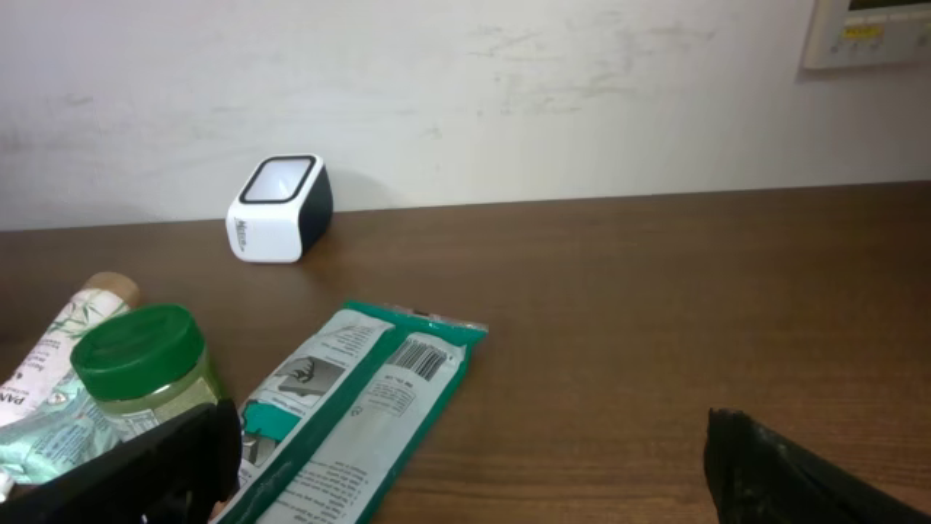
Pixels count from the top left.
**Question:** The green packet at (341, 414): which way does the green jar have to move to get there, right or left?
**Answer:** right

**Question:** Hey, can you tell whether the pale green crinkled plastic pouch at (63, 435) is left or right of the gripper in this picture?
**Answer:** left

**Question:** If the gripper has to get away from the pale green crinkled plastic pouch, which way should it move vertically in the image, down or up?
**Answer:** up

